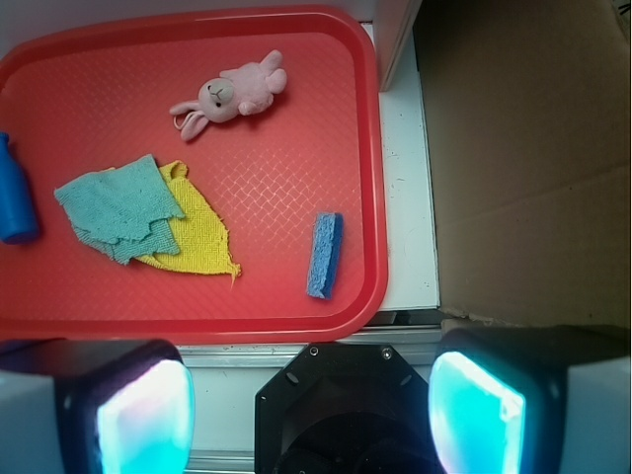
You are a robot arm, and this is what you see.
Operator: How far does pixel <14, 139> lie from the point of view of this shot? Give it in inches.
Robot: About 12.6 inches.
